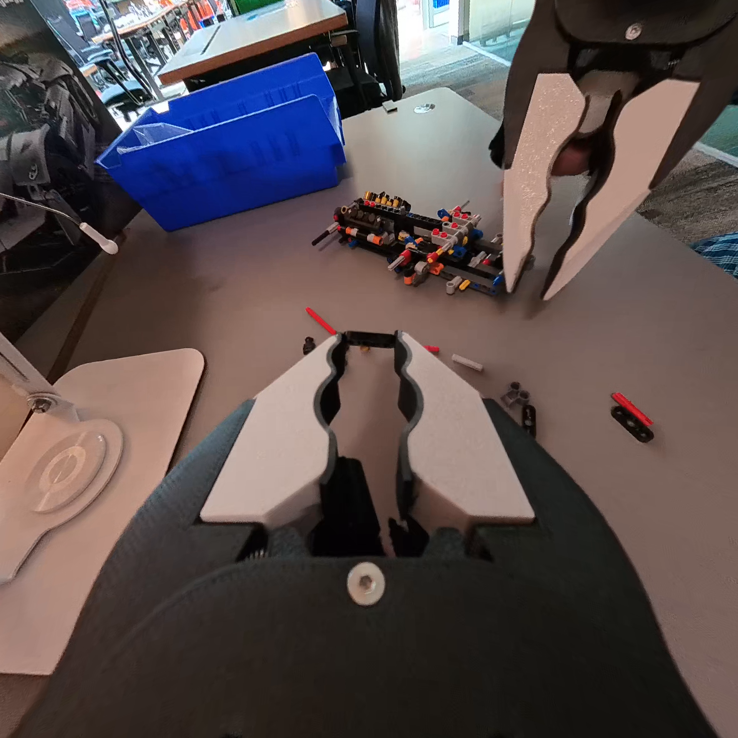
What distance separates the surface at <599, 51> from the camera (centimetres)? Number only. 14
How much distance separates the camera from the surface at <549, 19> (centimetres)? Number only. 14
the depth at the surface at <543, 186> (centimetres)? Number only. 16
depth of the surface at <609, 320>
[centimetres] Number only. 23
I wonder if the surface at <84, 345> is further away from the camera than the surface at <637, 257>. Yes.
